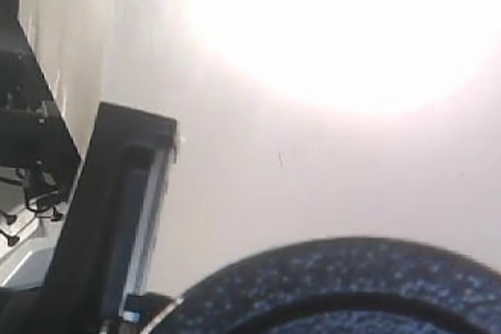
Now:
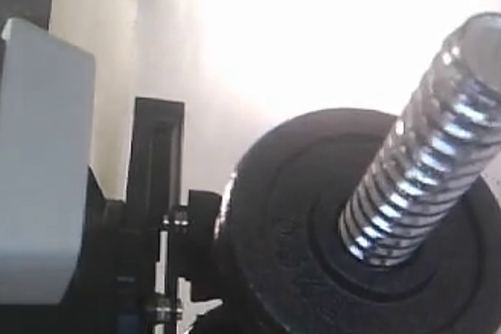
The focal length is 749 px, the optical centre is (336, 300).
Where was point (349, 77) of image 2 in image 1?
[400, 22]
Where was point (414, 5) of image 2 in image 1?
out of view
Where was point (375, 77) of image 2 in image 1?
[436, 20]
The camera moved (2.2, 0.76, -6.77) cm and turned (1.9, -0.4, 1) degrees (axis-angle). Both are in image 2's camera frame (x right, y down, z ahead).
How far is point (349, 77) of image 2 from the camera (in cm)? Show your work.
Match in image 1: (400, 22)
Lens distortion: small
Corrected for the turn = (400, 22) rotated by (-1.9, 0.4, -1) degrees = (400, 49)
Parallax in x = 400 - 349 = 51 px
Pixels from centre = 400 - 336 = 64 px
Depth = (focal length · move right - pixels from centre · move ahead) / parallax = (749 · 2.2 - 64 · (-6.77)) / 51 = (1647.8 - (-433.28)) / 51 = 2081.08 / 51 = 40.8 cm
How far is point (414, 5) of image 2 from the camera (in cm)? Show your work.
Match in image 1: out of view, so can't triangulate
Depth by eye ≈ 35.3 cm
